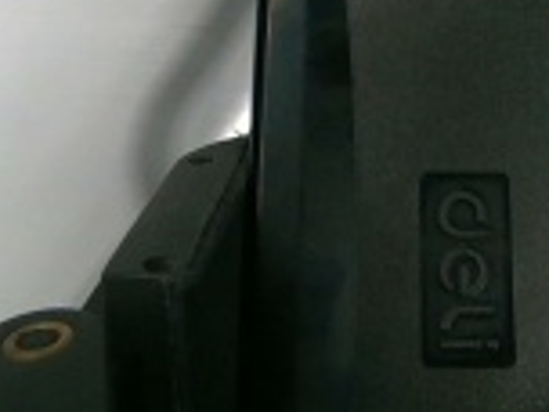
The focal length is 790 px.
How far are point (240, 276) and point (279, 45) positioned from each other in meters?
0.025

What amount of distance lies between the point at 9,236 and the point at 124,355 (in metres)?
0.074

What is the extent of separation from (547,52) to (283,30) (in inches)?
1.11

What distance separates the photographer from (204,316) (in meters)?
0.072

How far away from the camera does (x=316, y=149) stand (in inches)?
3.20

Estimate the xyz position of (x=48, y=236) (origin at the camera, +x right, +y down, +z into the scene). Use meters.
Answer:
(-0.036, 0.005, 0.136)

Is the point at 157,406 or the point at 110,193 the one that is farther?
the point at 110,193

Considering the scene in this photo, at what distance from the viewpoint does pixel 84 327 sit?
7.0 cm

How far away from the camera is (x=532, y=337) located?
0.247 feet

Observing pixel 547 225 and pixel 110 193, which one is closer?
pixel 547 225

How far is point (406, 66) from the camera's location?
3.19 inches

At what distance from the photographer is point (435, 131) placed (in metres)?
0.080

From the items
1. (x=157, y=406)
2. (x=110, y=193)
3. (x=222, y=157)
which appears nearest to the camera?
(x=157, y=406)

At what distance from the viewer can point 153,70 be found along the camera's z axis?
13.6cm

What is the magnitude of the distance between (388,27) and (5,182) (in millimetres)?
81

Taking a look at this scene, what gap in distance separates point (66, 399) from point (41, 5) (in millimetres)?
98

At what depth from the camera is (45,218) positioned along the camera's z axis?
0.447 ft

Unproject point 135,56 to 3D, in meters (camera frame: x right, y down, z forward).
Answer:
(-0.023, -0.026, 0.137)

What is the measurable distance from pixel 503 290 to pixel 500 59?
2.4 centimetres

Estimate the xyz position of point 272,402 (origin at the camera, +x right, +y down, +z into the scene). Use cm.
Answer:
(0.0, 1.9, 7.9)

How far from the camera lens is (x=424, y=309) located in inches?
3.03

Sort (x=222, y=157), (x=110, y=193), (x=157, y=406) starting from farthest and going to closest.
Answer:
(x=110, y=193), (x=222, y=157), (x=157, y=406)
